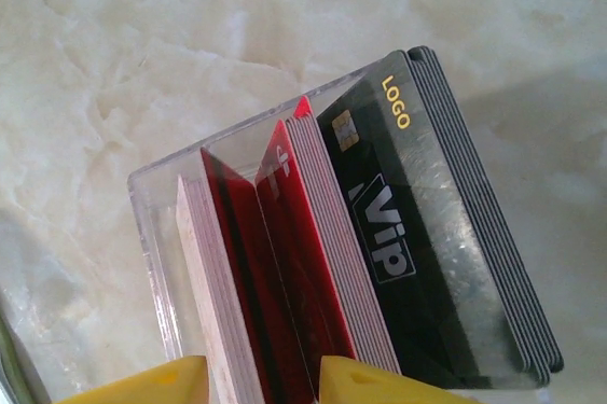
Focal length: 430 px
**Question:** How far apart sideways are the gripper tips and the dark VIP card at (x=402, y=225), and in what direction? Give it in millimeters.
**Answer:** Right: 38 mm.

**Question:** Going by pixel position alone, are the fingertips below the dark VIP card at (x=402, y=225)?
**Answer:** Yes.

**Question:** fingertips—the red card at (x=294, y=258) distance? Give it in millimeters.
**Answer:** 40 mm.

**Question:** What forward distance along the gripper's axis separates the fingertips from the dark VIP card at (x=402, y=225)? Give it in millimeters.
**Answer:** 35 mm.

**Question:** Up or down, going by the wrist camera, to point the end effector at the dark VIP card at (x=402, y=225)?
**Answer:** Up.

